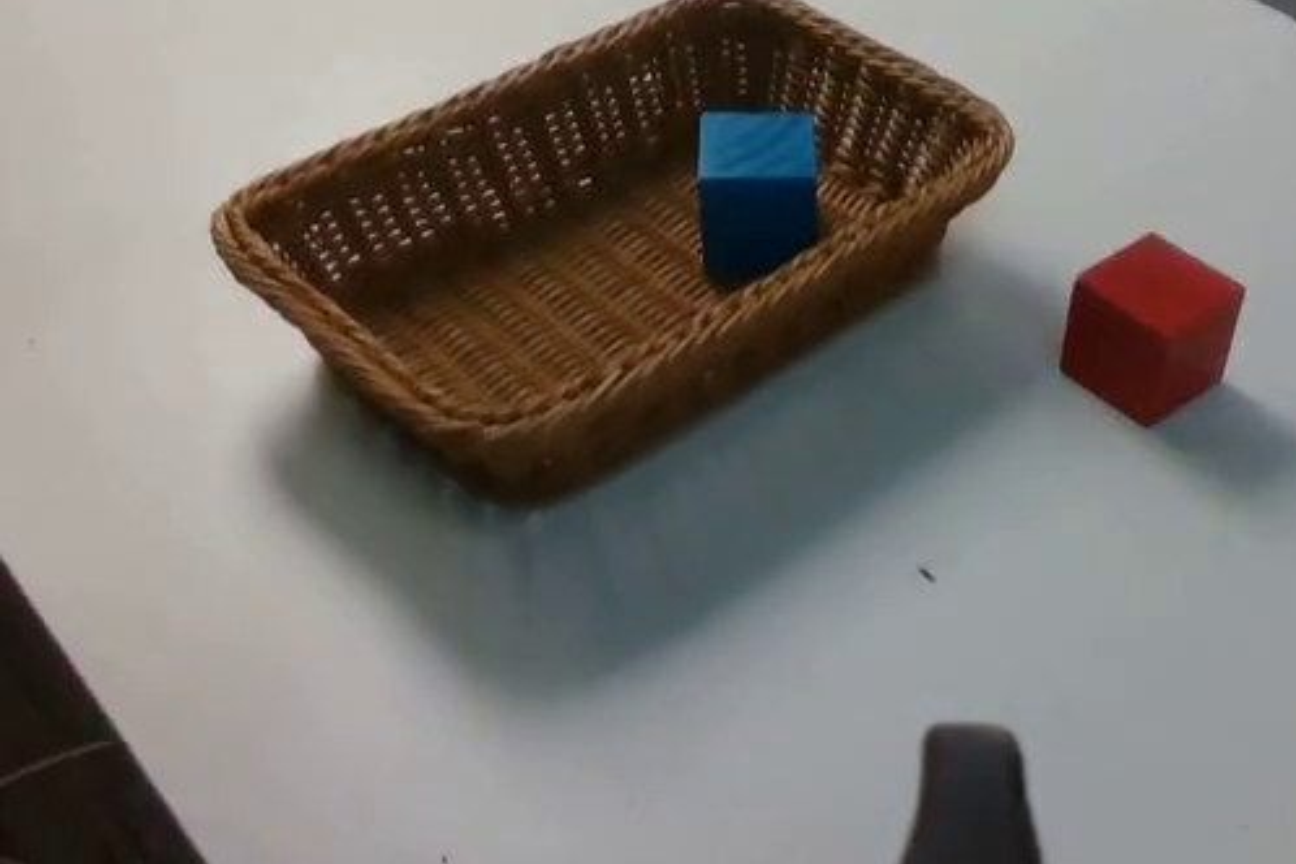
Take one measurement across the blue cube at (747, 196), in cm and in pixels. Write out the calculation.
True size ≈ 4.9 cm
Endpoints: (698, 198), (815, 194)
Size in the image = sqrt((815 - 698)^2 + (198 - 194)^2) = 117 px
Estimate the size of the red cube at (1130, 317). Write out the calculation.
True size ≈ 7.3 cm
Endpoints: (1075, 285), (1221, 371)
Size in the image = sqrt((1221 - 1075)^2 + (371 - 285)^2) = 169 px
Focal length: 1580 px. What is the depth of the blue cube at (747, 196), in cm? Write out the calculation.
Distance from the camera = focal length * true size / size in the image = 1580 * 4.9 / 117 = 66.2 cm
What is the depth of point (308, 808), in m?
0.499
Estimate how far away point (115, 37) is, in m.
0.849
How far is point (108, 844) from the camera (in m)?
1.428
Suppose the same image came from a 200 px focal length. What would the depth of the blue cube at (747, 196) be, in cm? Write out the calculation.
Distance from the camera = focal length * true size / size in the image = 200 * 4.9 / 117 = 8.4 cm
